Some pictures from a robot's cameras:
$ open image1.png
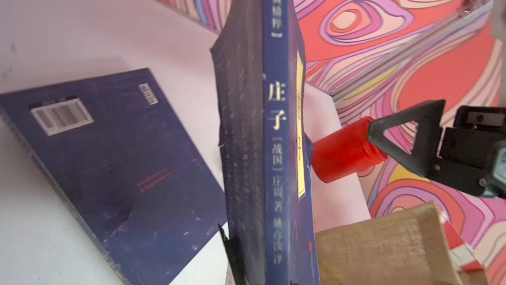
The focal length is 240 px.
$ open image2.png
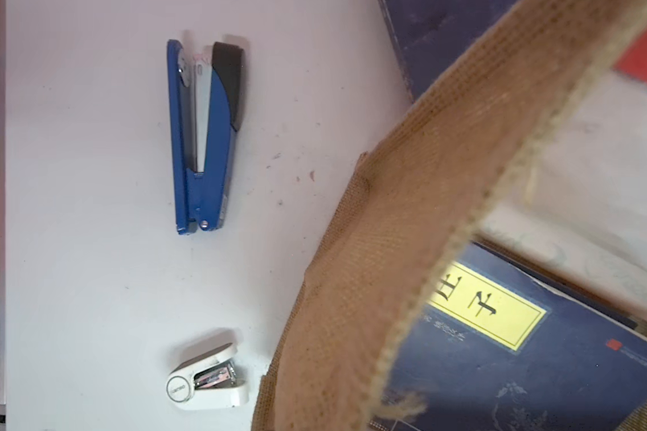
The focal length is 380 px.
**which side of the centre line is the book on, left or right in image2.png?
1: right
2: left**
1

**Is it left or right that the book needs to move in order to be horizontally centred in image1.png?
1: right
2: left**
1

